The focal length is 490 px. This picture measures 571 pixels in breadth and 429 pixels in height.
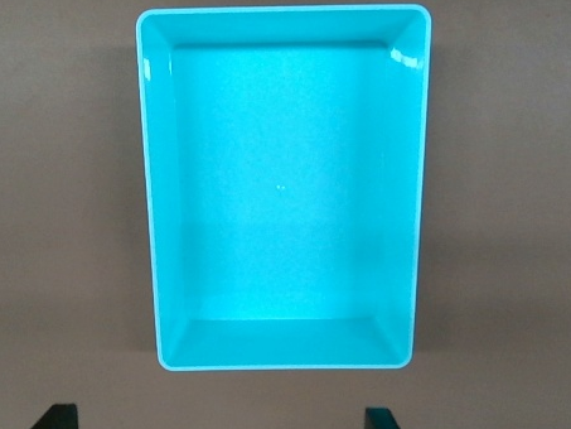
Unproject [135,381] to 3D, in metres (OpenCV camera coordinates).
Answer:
(-0.160, 0.179, 0.504)

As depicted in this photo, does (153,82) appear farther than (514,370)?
No

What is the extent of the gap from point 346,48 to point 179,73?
0.511 feet

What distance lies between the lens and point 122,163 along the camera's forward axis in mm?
461

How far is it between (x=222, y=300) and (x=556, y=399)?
0.375 m

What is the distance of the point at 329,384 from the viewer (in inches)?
20.34

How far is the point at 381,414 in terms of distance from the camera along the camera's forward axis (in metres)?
0.139

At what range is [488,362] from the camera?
0.519 metres

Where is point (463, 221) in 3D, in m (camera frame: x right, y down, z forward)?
(0.175, 0.007, 0.492)

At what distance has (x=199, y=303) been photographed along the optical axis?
498 millimetres

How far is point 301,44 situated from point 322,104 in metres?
0.057

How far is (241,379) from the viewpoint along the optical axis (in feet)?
1.675

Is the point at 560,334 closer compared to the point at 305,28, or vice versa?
the point at 305,28

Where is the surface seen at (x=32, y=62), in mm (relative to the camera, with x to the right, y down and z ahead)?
(-232, -139, 439)

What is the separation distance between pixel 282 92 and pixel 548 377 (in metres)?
0.409

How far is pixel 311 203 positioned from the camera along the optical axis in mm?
488

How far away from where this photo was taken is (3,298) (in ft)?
1.573

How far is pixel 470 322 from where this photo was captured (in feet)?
1.676

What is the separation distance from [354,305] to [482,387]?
6.60 inches

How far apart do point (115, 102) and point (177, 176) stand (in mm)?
87
